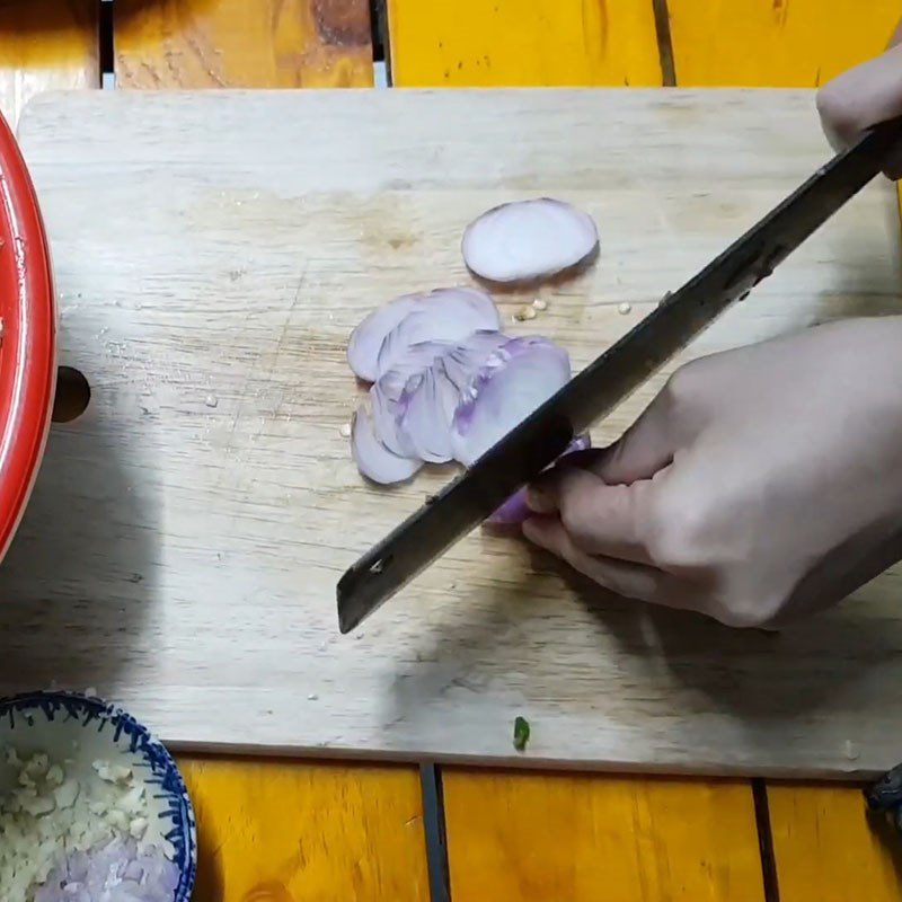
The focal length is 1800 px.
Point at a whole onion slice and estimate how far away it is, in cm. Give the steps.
Location: (529, 240)
Edges: (461, 249), (597, 230)
Apparent span = sqrt((597 - 461)^2 + (249 - 230)^2) = 137 px
True span: about 4.7 cm
Depth = focal length * true span / apparent span = 1800 * 4.7 / 137 = 61.8 cm
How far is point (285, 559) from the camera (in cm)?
59.1
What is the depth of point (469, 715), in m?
0.576
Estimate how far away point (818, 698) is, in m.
0.581
